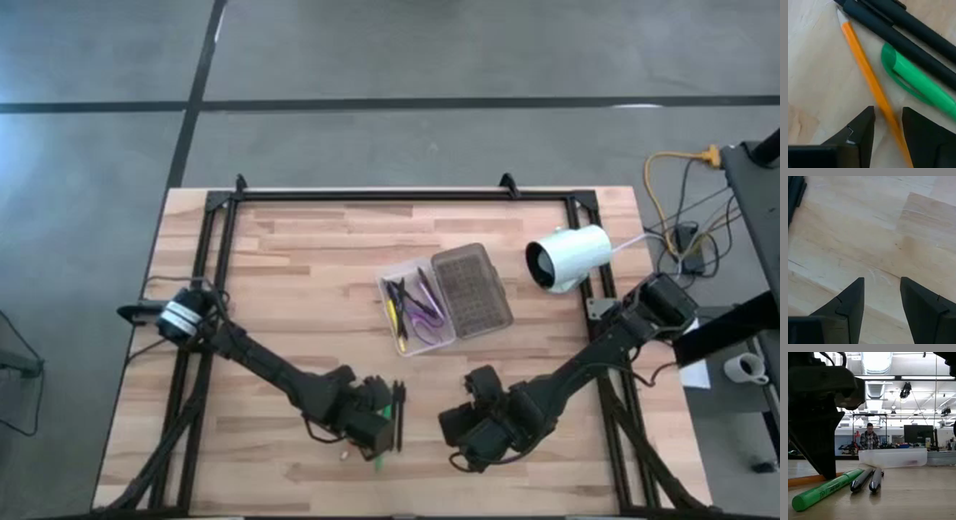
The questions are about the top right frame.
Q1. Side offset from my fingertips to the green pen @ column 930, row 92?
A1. 2.5 centimetres to the right, roughly.

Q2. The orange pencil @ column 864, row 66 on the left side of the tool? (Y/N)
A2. Y

